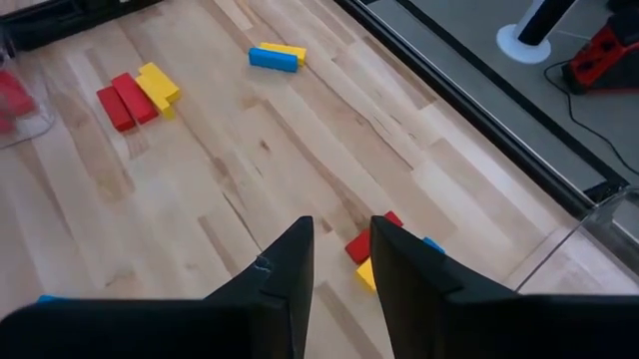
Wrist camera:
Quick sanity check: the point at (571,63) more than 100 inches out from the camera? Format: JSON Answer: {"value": false}
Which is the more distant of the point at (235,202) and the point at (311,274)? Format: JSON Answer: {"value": "point at (235,202)"}
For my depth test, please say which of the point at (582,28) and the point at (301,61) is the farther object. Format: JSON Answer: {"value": "point at (582,28)"}
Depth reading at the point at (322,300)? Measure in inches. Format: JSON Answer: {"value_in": 14.7}
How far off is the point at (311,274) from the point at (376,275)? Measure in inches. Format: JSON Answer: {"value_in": 0.9}
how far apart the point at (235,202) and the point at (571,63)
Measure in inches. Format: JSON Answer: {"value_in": 77.0}
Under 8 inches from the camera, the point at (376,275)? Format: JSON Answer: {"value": true}
